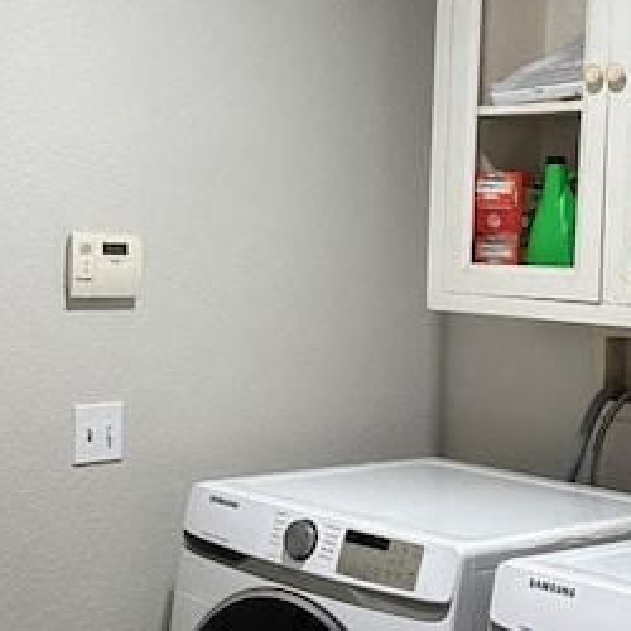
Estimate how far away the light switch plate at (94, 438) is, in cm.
271.1
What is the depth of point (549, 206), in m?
2.785
